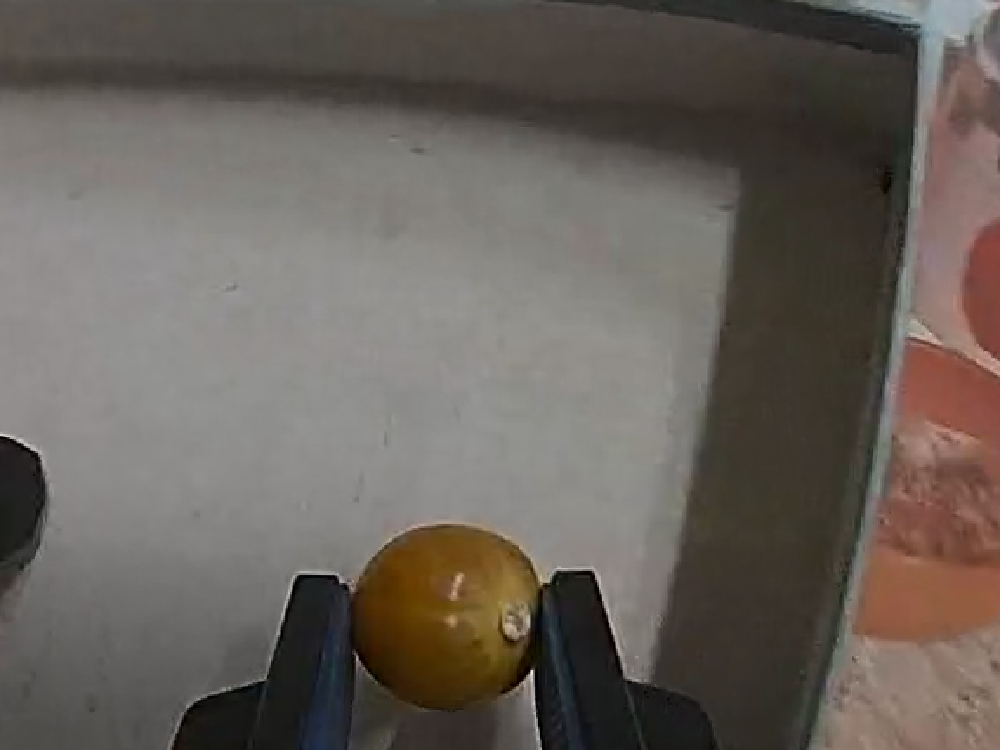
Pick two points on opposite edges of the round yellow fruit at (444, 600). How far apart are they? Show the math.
Actual size ~ 2.1 cm
Opposite edges: (436, 709), (451, 524)
Size in pixels = sqrt((451 - 436)**2 + (709 - 524)**2) = 186 px
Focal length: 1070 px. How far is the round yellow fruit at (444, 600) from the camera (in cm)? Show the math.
Distance = focal length * actual size / size in pixels = 1070 * 2.1 / 186 = 12.1 cm
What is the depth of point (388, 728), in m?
0.15
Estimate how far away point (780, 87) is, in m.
0.14
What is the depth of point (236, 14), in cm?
16.4
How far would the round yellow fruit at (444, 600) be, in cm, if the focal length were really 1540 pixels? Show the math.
Distance = focal length * actual size / size in pixels = 1540 * 2.1 / 186 = 17.4 cm
